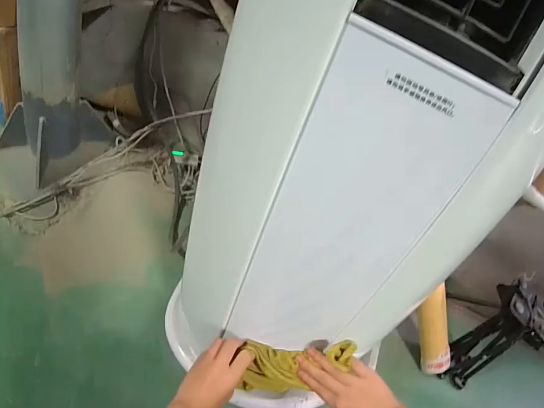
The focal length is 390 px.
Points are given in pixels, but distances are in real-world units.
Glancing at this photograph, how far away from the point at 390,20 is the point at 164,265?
715 mm

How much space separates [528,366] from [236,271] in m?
1.051

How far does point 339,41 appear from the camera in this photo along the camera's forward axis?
248 millimetres

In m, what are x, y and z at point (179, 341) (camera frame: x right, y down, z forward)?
(-0.185, 0.272, 0.716)

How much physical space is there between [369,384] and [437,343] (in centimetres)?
41.0

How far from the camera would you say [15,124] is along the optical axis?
90.6cm

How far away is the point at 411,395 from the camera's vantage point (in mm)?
765

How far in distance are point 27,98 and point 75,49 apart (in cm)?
17.9

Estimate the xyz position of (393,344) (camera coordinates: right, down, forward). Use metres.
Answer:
(0.297, 0.340, 0.864)

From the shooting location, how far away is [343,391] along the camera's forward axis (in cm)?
45.0

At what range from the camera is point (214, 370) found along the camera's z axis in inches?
17.98

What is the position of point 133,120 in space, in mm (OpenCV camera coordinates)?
(-400, -247, 1051)

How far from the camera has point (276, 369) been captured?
48.9cm

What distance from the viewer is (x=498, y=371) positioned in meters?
0.878

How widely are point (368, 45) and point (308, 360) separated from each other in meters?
0.405

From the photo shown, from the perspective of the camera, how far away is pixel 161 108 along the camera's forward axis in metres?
0.995

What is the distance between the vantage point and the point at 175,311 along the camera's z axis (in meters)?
0.744
